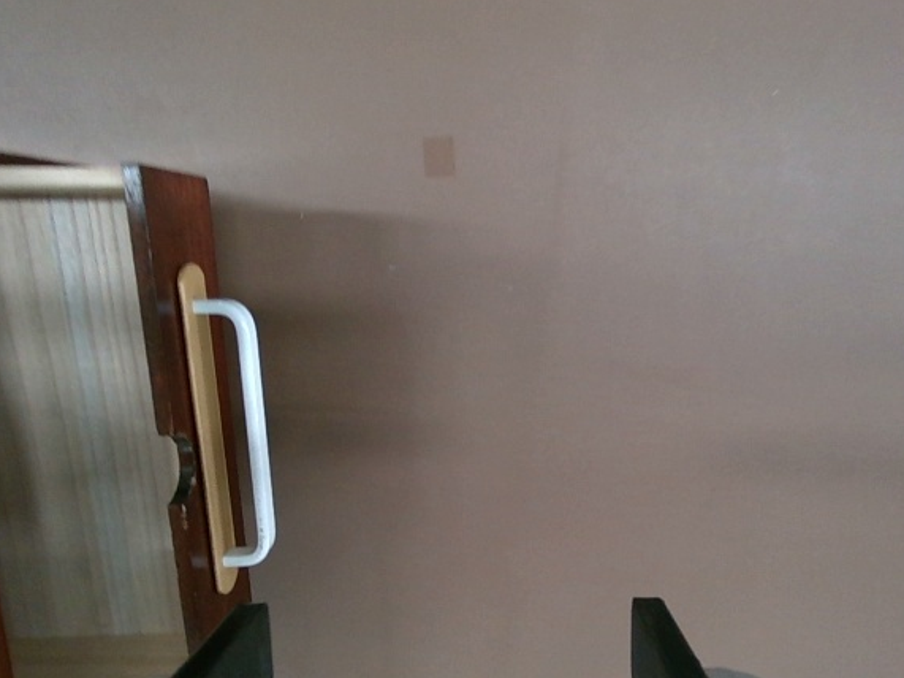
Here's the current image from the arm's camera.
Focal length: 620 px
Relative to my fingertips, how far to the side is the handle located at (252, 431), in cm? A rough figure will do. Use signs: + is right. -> -13
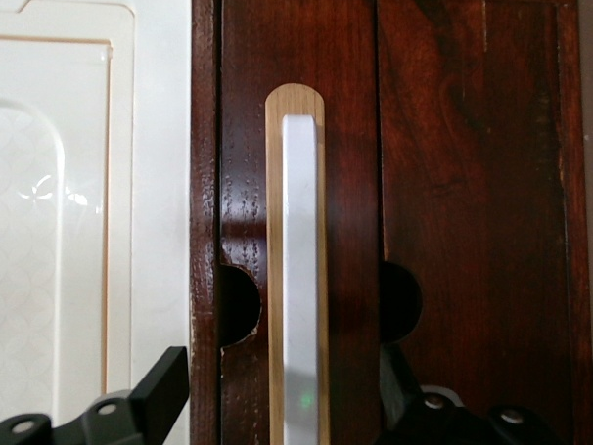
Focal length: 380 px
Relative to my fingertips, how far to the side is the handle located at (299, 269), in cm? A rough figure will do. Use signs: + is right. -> 1
